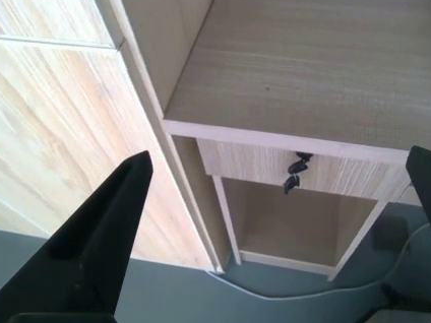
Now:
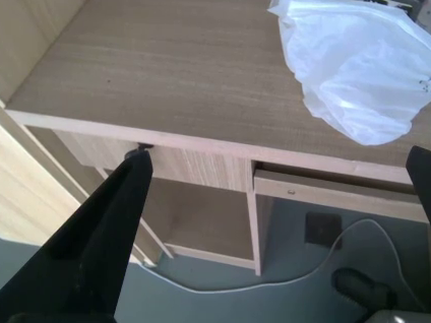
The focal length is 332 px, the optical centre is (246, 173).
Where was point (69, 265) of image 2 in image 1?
on the gripper
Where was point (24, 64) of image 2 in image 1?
[176, 71]
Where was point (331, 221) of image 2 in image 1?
[401, 227]
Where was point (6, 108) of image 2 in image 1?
[164, 118]
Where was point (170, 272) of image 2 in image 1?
[238, 279]
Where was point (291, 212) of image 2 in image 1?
hidden
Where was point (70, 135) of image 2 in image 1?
[216, 144]
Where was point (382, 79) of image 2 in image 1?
out of view
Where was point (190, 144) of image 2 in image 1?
[373, 156]
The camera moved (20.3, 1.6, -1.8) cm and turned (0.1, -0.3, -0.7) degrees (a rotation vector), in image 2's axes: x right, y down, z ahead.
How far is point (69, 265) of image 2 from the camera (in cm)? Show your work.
Match in image 1: it moves with the camera, so can't triangulate
Estimated depth ≈ 7.8 cm
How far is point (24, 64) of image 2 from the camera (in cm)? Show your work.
Match in image 1: (176, 71)
Lens distortion: small
Without the rotation = (176, 71) rotated by (-0.1, 0.3, 0.7) degrees = (179, 71)
Parallax in x = 179 - 24 = 155 px
Pixels from centre = 179 - 246 = -67 px
Depth = (focal length × move right - pixels from centre × move ahead) / parallax = (332 × 20.3 - (-67) × (-1.8)) / 155 = (6739.6 - 120.6) / 155 = 6619 / 155 = 42.7 cm
